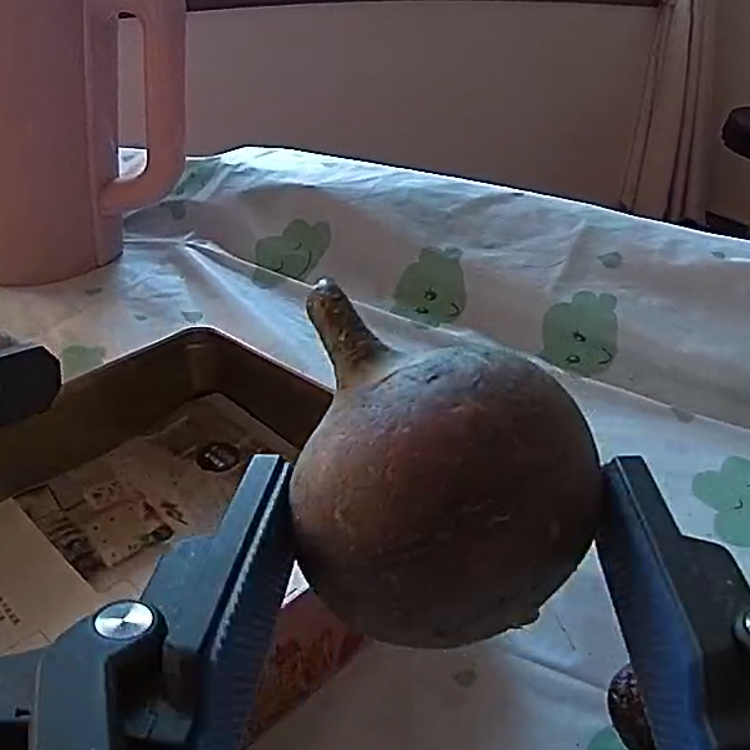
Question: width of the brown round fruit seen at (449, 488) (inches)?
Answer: ~1.7 inches

